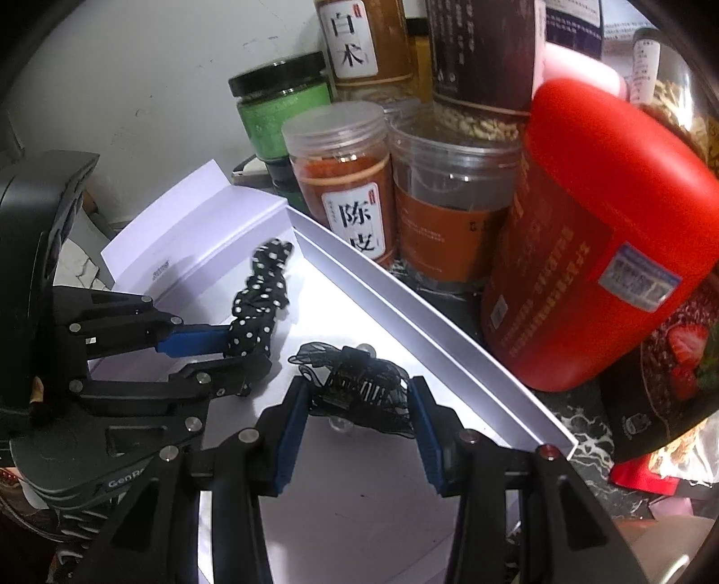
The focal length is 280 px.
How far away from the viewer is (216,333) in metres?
0.145

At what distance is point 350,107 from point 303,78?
4.5cm

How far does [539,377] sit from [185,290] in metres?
0.230

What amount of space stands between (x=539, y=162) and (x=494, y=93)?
4.4cm

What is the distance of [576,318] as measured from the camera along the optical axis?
8.2cm

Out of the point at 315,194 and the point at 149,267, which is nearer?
the point at 315,194

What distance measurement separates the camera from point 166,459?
0.192ft

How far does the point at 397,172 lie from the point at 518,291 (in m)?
0.089

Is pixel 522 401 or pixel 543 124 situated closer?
pixel 543 124

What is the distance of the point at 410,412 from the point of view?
4.22 inches

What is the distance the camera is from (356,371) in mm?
126

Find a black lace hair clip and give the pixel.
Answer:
(360, 387)

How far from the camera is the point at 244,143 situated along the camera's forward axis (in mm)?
324

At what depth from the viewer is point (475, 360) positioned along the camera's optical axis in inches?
4.44

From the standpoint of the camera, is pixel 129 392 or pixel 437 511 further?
pixel 437 511

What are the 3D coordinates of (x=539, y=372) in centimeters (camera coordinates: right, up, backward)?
(9.7, -3.3, -12.1)

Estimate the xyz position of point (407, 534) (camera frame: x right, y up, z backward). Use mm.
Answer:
(27, -120, -111)

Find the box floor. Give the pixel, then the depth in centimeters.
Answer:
[351,494], 12.8 centimeters

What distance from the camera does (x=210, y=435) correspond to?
15.7cm
